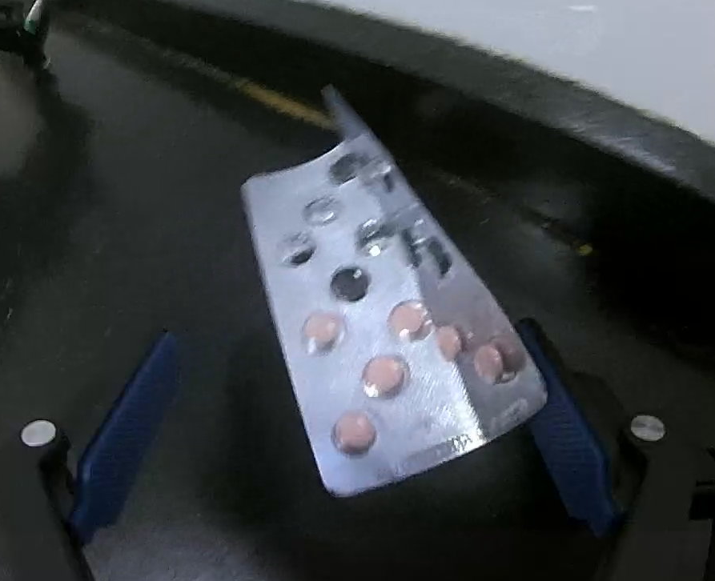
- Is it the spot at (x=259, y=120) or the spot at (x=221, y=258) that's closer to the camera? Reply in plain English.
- The closer one is the spot at (x=221, y=258).
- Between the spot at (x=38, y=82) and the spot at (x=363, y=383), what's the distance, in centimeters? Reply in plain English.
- It's about 27.4 centimeters.
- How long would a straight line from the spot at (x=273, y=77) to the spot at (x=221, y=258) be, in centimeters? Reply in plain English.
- They're about 7.1 centimeters apart.
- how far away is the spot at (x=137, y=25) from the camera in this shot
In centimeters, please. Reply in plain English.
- 20.2 centimeters.
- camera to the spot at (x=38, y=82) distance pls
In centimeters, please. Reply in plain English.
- Close to 23.5 centimeters.
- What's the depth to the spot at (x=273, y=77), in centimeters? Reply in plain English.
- Roughly 16.6 centimeters from the viewpoint.
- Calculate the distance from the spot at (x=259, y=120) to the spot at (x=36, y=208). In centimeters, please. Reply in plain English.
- Estimated: 10.8 centimeters.
